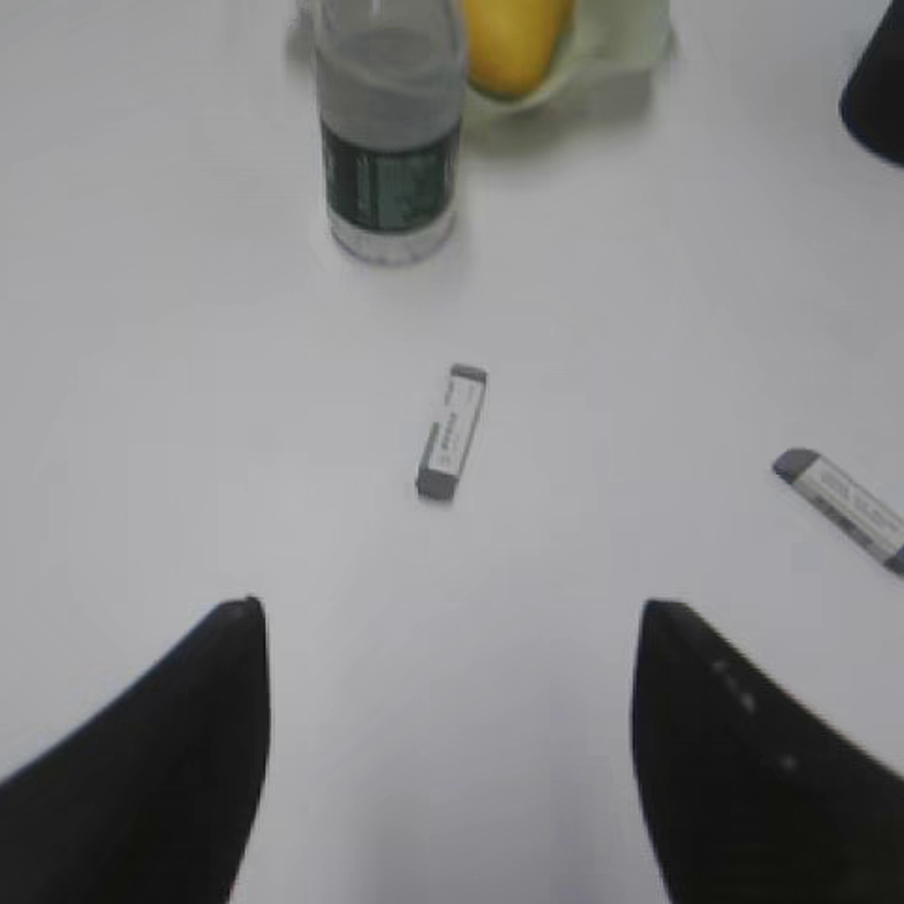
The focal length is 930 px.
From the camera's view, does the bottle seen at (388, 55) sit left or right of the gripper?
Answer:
Left
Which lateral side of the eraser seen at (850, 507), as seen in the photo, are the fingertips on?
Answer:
Left
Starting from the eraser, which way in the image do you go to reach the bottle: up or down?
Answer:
Up
